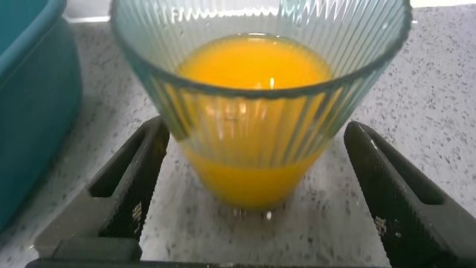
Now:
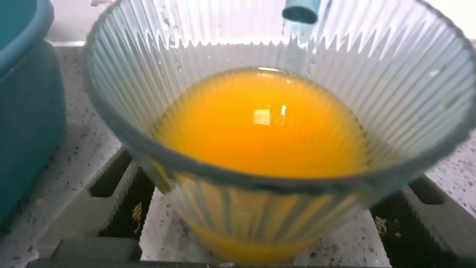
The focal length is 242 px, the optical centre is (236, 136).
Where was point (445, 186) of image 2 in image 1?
[425, 141]
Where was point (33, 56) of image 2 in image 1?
[54, 29]
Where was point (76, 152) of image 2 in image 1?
[94, 119]
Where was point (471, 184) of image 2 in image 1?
[449, 138]
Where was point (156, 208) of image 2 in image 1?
[167, 164]
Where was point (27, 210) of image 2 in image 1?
[58, 167]
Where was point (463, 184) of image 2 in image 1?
[442, 138]
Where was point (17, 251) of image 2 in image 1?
[55, 198]
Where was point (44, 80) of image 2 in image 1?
[63, 51]
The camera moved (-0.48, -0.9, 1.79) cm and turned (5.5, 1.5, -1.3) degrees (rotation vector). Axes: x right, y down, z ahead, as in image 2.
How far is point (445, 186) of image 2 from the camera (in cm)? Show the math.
Same point in image 1: (425, 141)
Lens distortion: small
Without the rotation = (425, 141) rotated by (-5.5, -1.5, 1.3) degrees = (416, 168)
Parallax in x = 416 − 445 = -29 px
Pixels from centre = 416 − 236 = 180 px
Depth = (focal length × move right − pixels from centre × move ahead) / parallax = (242 × (-0.48) − 180 × 1.79) / (-29) = (-116.16 − 322.2) / (-29) = -438.36 / (-29) = 15.1 cm
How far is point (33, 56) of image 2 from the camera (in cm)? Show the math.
Same point in image 1: (54, 29)
Lens distortion: small
Without the rotation = (54, 29) rotated by (-5.5, -1.5, 1.3) degrees = (53, 50)
Parallax in x = 53 − 33 = 20 px
Pixels from centre = 53 − 236 = -183 px
Depth = (focal length × move right − pixels from centre × move ahead) / parallax = (242 × (-0.48) − (-183) × 1.79) / 20 = (-116.16 − (-327.57)) / 20 = 211.41 / 20 = 10.6 cm
